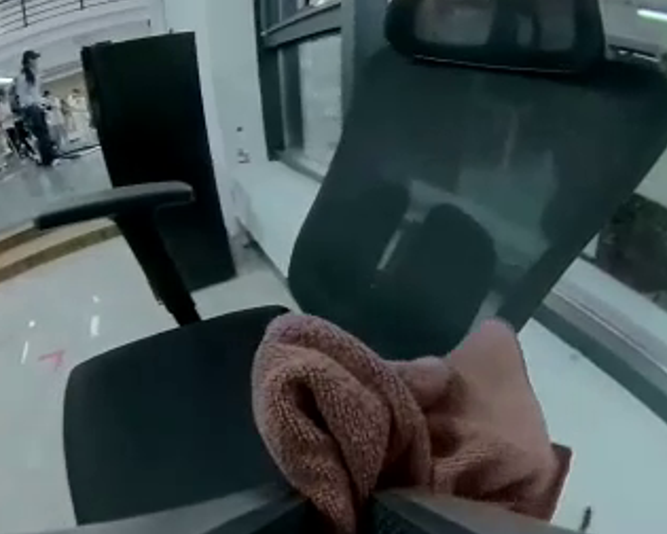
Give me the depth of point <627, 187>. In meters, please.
Estimated at 0.263 meters.
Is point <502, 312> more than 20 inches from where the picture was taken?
no
